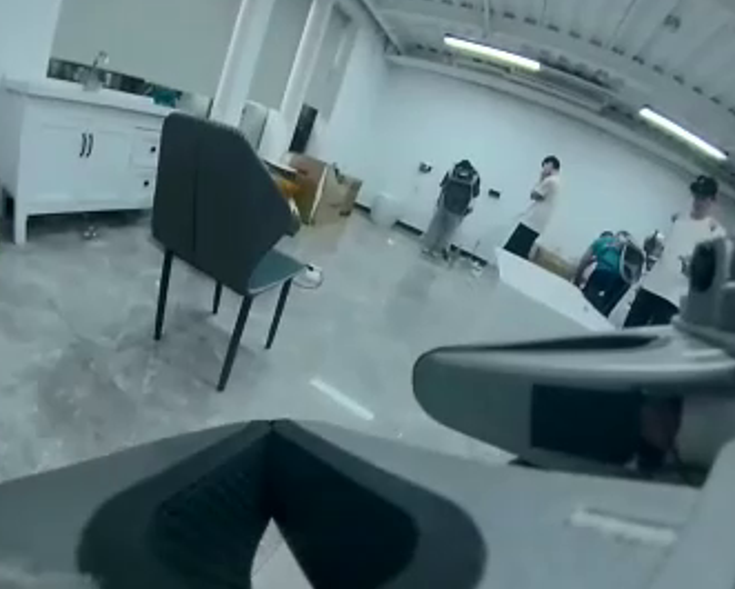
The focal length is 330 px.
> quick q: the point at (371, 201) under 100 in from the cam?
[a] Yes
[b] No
b
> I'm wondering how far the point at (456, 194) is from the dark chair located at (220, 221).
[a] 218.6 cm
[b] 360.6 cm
b
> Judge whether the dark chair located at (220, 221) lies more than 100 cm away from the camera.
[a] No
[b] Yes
a
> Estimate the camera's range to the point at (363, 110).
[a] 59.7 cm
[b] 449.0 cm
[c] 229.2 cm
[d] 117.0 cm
b
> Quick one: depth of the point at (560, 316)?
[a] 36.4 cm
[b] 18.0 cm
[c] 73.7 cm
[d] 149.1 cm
d
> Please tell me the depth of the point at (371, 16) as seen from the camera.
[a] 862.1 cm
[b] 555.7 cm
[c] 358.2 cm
c
